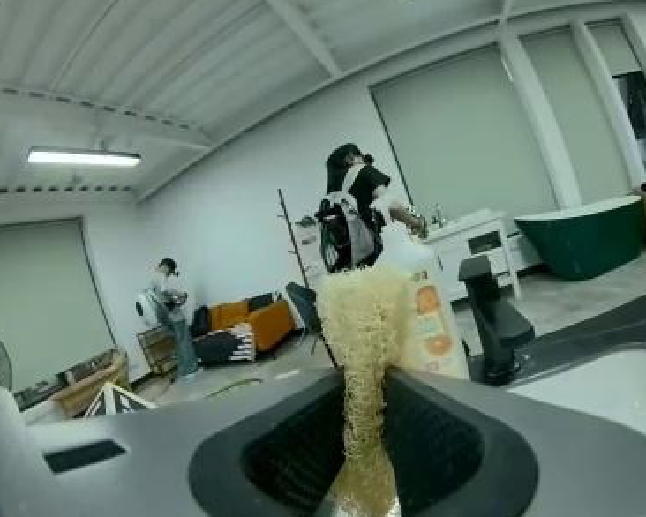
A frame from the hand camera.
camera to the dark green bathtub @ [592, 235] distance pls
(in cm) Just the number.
150.9

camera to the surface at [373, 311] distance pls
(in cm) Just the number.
10.4

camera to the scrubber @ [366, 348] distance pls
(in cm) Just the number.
10.3

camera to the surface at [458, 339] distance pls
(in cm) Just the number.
34.0

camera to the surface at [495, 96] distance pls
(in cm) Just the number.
222.9

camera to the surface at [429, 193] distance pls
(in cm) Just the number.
270.0

